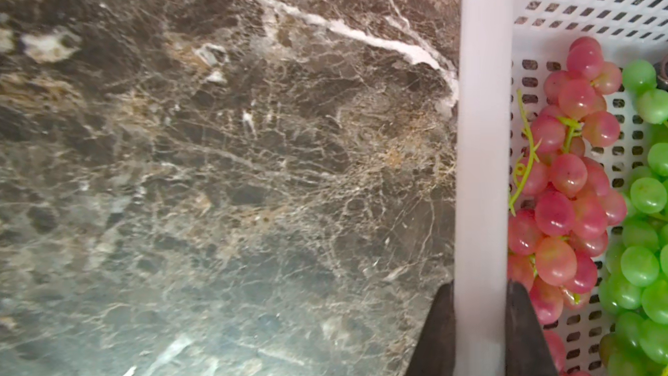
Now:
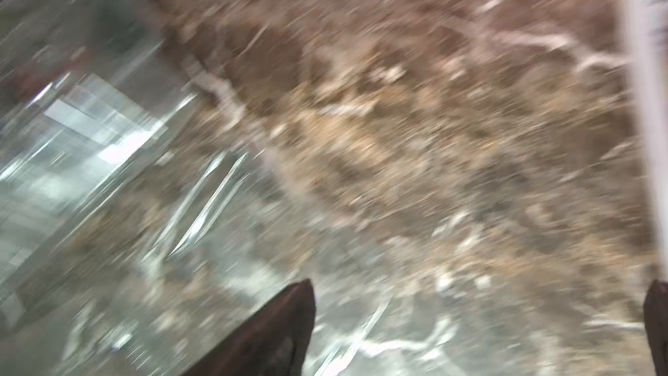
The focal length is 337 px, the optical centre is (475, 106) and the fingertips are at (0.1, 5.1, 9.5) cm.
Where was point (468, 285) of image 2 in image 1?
out of view
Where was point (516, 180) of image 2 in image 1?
[303, 280]
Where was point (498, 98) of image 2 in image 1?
[291, 136]
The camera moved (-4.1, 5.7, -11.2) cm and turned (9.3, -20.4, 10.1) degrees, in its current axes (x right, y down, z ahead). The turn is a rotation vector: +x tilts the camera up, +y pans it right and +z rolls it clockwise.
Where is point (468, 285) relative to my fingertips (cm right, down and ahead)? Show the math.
In image 1: out of view, so can't triangulate
Estimated depth ≈ 26.3 cm
Right of the camera ≈ -0.5 cm
Down from the camera ≈ 13.0 cm
From the fingertips = (right, down, depth) - fingertips = (-0.5, 13.0, 26.3) - (0.1, 5.1, 9.5) = (-0.6, 7.9, 16.8) cm
Between the fingers? no
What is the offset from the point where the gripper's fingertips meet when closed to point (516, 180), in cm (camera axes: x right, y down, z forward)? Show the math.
In image 1: (303, 280)
Lens distortion: small
Without the rotation = (303, 280) rotated by (-9.3, 20.4, -10.1) degrees = (462, 353)
Parallax in y = 353 - 180 = 173 px
Pixels from centre = 353 - 106 = 247 px
Depth = (focal length × move down - pixels from centre × move ahead) / parallax = (337 × 5.7 - 247 × (-11.2)) / 173 = (1920.9 - (-2766.4)) / 173 = 4687.3 / 173 = 27.1 cm
Right of the camera ≈ 3.3 cm
Down from the camera ≈ 5.5 cm
From the fingertips = (right, down, depth) - fingertips = (3.3, 5.5, 27.1) - (0.1, 5.1, 9.5) = (3.2, 0.4, 17.6) cm
Between the fingers? no
